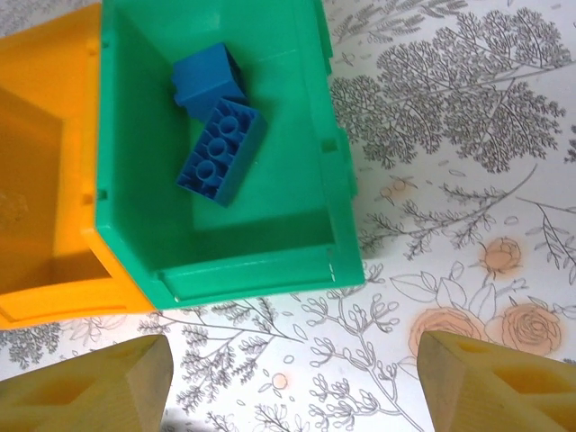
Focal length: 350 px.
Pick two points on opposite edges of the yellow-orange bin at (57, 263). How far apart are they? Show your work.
Actual size ≈ 18.0 cm
Edges: (39, 26), (76, 317)
Size in the image = √((76 − 39)² + (317 − 26)²) = 293 px
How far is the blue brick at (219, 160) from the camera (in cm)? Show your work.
Actual size ≈ 6.2 cm
Edges: (201, 195), (248, 107)
Size in the image = √((248 − 201)² + (195 − 107)²) = 100 px
Distance from the camera = focal length × actual size ÷ size in the image = 350 × 6.2 ÷ 100 = 21.7 cm
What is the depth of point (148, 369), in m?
0.08
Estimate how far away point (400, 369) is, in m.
0.19
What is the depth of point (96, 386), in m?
0.07
